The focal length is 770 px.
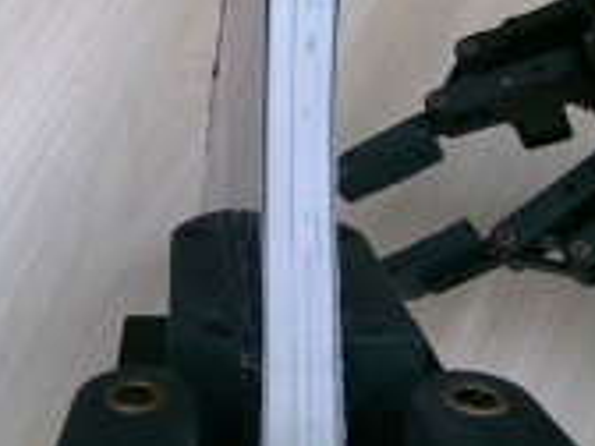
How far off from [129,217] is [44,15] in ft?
0.381

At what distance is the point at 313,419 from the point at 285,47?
0.036 metres

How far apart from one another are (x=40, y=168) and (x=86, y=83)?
0.049m

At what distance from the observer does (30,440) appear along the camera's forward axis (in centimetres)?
31.1

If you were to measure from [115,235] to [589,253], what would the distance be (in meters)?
0.199

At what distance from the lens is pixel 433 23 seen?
0.406 m

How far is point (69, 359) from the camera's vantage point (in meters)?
0.324

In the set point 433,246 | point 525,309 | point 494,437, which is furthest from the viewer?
point 525,309

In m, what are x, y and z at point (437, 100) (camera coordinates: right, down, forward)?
(0.049, -0.044, 0.289)

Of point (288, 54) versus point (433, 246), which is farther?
point (433, 246)

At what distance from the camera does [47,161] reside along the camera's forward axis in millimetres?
351

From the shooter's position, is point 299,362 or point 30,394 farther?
point 30,394

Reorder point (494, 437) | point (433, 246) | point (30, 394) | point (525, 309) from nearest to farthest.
point (494, 437) < point (433, 246) < point (30, 394) < point (525, 309)

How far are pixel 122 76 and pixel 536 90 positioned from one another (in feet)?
0.637

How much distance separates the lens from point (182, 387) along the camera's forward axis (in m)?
0.074

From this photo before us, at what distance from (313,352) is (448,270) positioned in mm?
201

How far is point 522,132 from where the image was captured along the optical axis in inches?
11.99

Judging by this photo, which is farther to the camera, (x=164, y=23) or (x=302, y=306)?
(x=164, y=23)

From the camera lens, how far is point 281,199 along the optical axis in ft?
0.245

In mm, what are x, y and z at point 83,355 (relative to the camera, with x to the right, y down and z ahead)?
(-94, 58, 325)

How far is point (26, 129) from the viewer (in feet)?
1.163

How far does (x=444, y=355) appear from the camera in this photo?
0.350m

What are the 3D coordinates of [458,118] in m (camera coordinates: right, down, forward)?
(0.057, -0.038, 0.289)
